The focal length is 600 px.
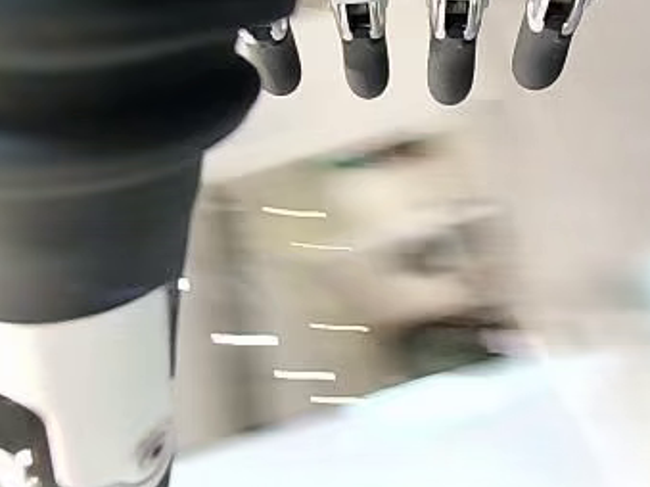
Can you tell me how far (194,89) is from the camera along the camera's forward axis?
2.39 inches

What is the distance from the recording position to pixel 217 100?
6.4 centimetres

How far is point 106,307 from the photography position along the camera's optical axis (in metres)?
0.07

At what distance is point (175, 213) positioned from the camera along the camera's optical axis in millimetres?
70

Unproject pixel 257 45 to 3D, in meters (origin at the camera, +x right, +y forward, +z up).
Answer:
(-0.019, 0.174, 0.056)

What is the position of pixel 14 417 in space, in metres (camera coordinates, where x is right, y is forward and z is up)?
(-0.038, 0.080, -0.022)

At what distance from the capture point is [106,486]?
3.68 inches

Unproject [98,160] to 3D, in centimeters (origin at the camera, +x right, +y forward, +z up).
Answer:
(-2.0, 5.7, 0.7)

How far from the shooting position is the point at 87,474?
9.1 cm

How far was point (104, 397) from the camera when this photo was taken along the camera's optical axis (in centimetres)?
8.3

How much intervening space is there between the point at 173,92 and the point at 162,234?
0.02 meters

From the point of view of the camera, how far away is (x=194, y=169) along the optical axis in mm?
68

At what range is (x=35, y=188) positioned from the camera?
5.8 centimetres
